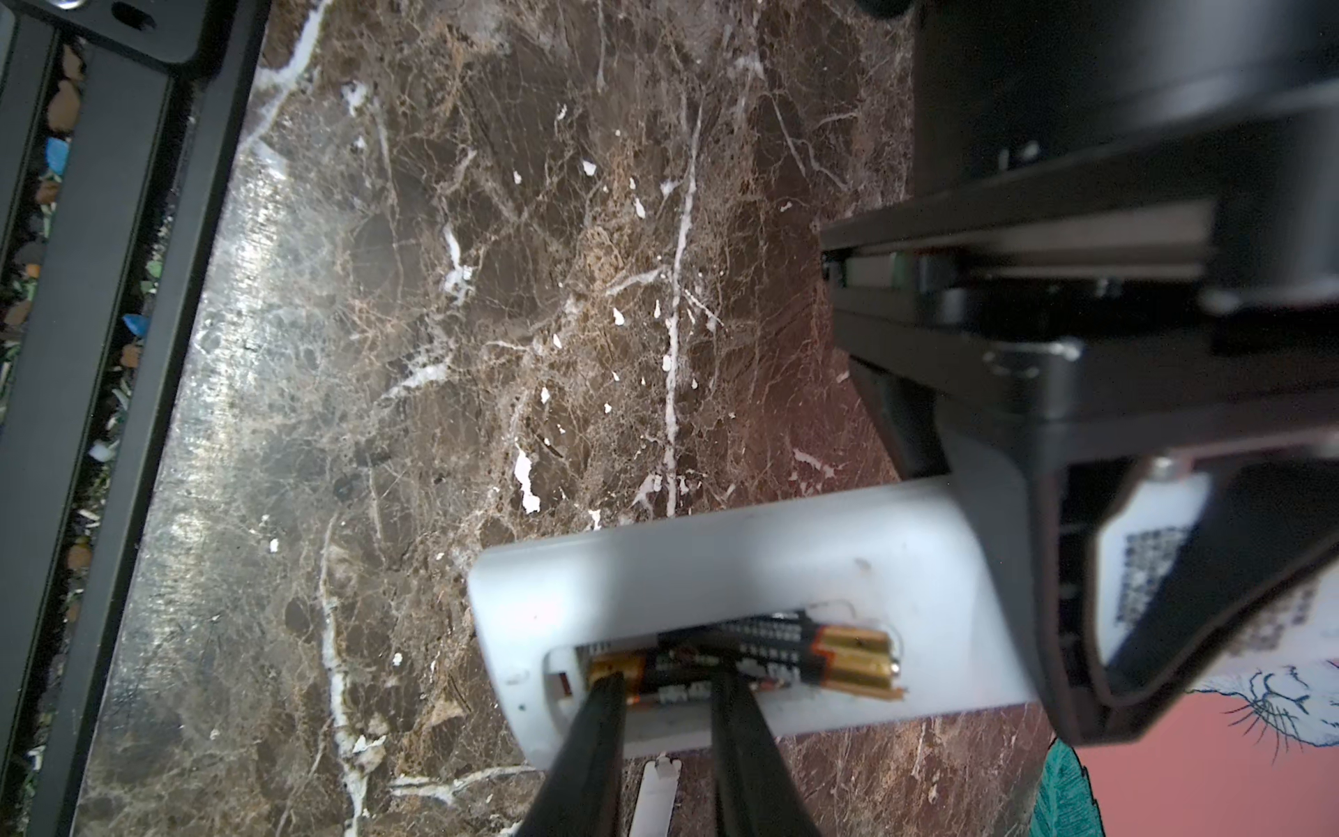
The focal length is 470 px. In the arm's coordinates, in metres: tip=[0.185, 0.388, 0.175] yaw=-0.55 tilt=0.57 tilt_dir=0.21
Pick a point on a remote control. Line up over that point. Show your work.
Remote control: pixel (724, 572)
Where the gripper would land: (658, 702)
Offset right in the image ≈ 0.009 m
Offset up in the image ≈ 0.027 m
Image right, in the arm's axes = (cos(yaw), sin(yaw)) = (cos(-0.55), sin(-0.55)) = (0.853, -0.523)
Image up, in the arm's axes = (-sin(yaw), cos(yaw)) = (0.523, 0.853)
Move = offset right × image right + offset up × image up = 0.009 × (0.853, -0.523) + 0.027 × (0.523, 0.853) = (0.022, 0.018) m
Target = tip + move = (0.185, 0.388) + (0.022, 0.018) = (0.207, 0.406) m
Length of the move = √(0.022² + 0.018²) = 0.028 m
Lined up to begin with (within 0.02 m)? 0.028 ≥ 0.02, so no
